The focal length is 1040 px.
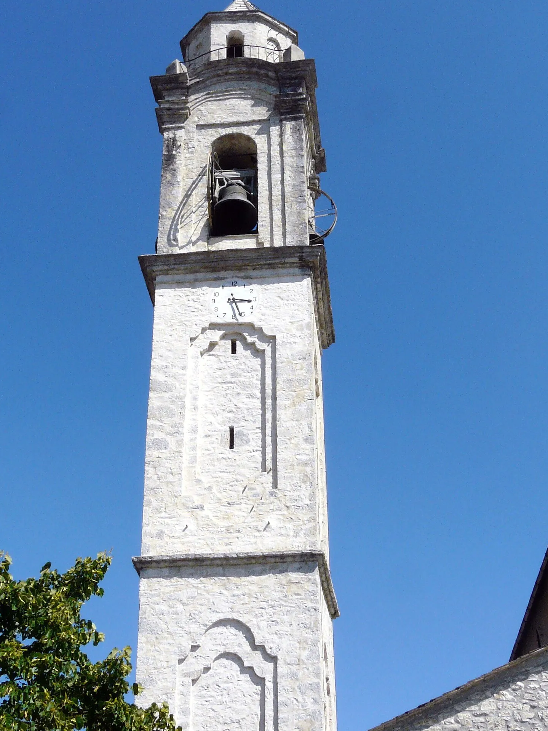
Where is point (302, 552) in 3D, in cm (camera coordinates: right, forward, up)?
(44, 1629, -293)

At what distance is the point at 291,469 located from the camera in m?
17.3

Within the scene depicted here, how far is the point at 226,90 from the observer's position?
22.0 metres

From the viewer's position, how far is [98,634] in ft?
40.4

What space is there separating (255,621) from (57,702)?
5086mm

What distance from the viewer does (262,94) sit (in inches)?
860

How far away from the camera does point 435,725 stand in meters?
12.9

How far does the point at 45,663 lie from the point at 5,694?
0.59 meters

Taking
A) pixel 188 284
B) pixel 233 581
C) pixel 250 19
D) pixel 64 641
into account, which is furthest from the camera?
pixel 250 19

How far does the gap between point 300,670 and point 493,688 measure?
134 inches

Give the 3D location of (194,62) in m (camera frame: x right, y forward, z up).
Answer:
(-1.78, 23.15, 6.79)

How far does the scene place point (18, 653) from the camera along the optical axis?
37.1ft

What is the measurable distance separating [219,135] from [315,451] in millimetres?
7499

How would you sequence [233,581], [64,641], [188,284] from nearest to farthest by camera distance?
[64,641], [233,581], [188,284]

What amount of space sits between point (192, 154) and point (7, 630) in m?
12.0

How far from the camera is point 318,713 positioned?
15138 millimetres

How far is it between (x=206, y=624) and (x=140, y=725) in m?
4.30

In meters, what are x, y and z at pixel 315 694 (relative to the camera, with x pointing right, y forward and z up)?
(0.61, 15.28, -4.82)

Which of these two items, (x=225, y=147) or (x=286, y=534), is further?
(x=225, y=147)

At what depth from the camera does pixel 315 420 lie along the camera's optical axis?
18500 millimetres

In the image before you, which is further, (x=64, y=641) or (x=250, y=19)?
(x=250, y=19)

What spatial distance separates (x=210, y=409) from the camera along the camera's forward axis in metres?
18.1

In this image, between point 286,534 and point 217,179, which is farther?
point 217,179
